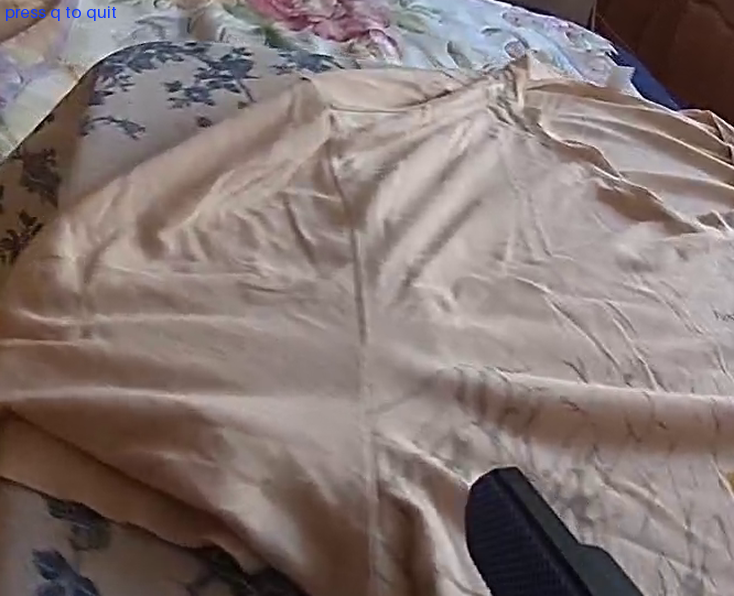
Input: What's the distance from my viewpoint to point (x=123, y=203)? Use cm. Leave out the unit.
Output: 22.7
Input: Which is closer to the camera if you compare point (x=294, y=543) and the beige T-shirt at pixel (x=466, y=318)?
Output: point (x=294, y=543)
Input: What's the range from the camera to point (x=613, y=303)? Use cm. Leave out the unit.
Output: 26.9
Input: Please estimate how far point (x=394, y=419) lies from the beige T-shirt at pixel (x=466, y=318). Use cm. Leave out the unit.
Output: 6.2
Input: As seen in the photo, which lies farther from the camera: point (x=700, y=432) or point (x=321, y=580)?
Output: point (x=700, y=432)
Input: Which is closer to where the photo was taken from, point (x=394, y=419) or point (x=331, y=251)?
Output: point (x=394, y=419)
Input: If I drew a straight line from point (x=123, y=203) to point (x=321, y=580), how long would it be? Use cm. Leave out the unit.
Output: 14.9
